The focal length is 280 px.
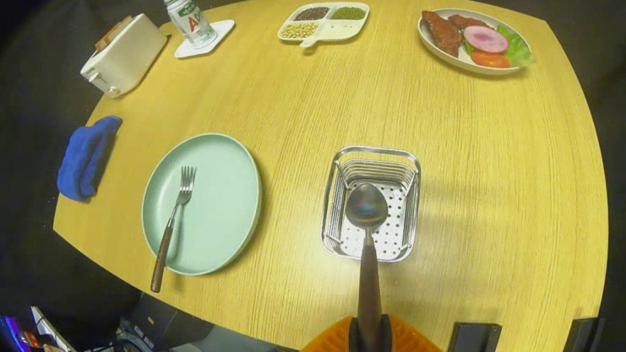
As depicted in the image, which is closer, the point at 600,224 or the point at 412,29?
the point at 600,224

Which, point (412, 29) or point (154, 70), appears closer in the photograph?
point (412, 29)

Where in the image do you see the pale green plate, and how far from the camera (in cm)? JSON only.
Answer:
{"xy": [203, 203], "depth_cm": 37.0}

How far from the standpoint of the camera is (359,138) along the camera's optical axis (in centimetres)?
35.4

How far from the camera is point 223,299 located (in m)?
0.314

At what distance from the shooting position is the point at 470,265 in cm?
25.5

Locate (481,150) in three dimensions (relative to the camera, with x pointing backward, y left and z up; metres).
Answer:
(-0.305, -0.211, 0.044)

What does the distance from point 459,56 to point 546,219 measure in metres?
0.316

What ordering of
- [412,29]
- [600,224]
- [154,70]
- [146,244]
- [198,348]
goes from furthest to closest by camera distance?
[198,348] → [154,70] → [412,29] → [146,244] → [600,224]

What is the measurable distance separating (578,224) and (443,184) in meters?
0.203

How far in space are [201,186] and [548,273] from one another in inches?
18.92

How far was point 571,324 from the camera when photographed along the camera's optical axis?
0.178 m

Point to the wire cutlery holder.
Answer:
[394,234]

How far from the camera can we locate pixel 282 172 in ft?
1.185

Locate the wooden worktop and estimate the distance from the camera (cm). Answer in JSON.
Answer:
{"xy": [476, 175], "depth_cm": 29.5}

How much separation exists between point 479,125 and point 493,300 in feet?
0.856

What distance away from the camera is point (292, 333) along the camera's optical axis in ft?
0.906

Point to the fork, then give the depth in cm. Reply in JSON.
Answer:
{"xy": [164, 246], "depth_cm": 32.1}

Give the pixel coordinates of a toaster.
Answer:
(122, 54)

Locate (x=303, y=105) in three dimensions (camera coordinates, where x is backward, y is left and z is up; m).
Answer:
(-0.399, 0.017, 0.120)

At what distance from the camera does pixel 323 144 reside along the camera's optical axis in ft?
1.189

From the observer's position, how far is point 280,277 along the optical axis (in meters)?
0.307

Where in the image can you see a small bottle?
(188, 18)
